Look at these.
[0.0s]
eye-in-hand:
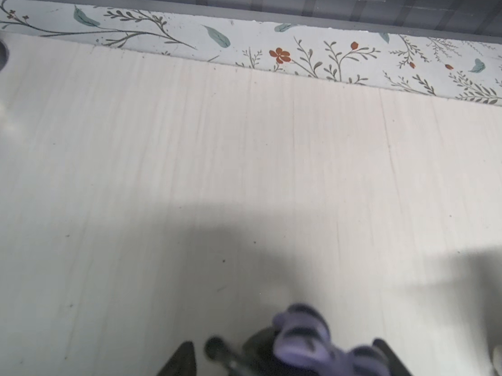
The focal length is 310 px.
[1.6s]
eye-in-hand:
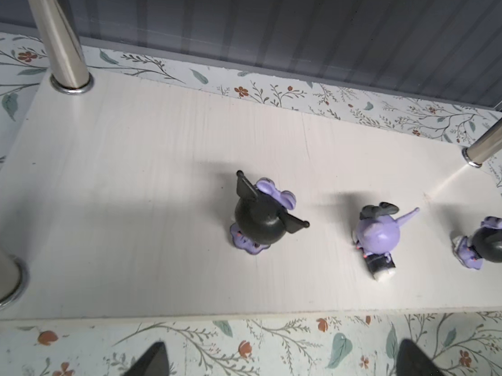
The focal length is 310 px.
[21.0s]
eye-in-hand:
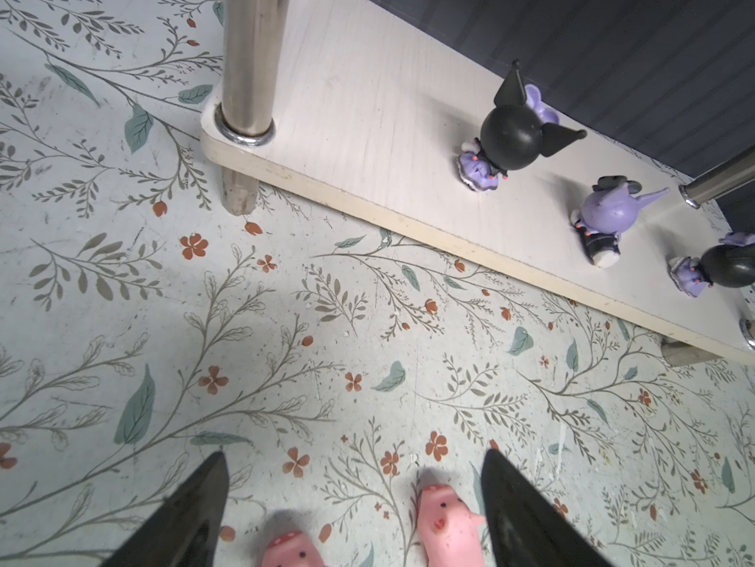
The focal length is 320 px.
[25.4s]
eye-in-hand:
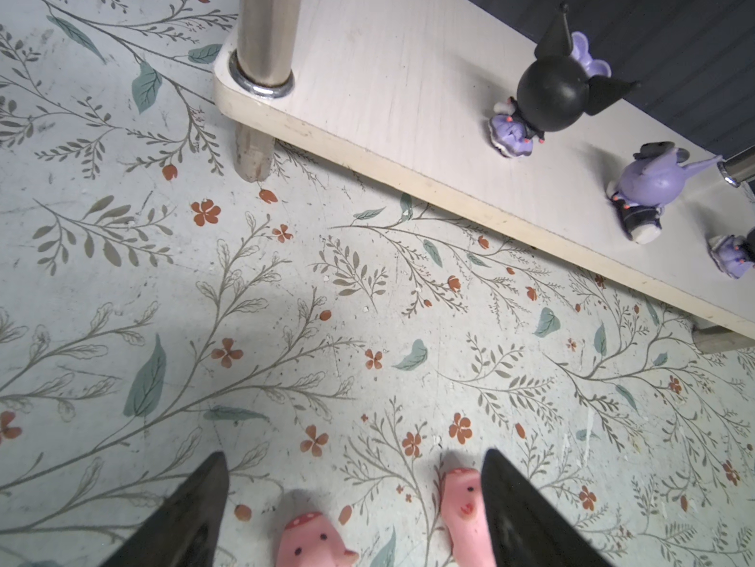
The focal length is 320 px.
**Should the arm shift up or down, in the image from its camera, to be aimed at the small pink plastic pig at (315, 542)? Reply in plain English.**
As shown by the wrist cam, the gripper reaches the small pink plastic pig at (315, 542) in aim by moving down.

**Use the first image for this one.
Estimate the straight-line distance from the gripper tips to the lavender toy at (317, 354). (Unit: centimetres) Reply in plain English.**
The distance separating the lavender toy at (317, 354) from the fingertips is 3.4 centimetres.

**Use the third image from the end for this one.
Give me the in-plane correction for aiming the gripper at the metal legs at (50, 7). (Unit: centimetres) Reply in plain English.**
Lining up the fingers on the metal legs at (50, 7) means moving them 14.9 centimetres left and 9.5 centimetres up.

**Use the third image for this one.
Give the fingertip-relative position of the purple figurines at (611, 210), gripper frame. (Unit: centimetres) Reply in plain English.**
Expressed in the hand's own frame, the displacement to the purple figurines at (611, 210) is 18.2 centimetres right, 2.9 centimetres up and 16.0 centimetres forward.

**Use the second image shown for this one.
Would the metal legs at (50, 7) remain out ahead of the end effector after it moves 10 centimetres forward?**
Yep.

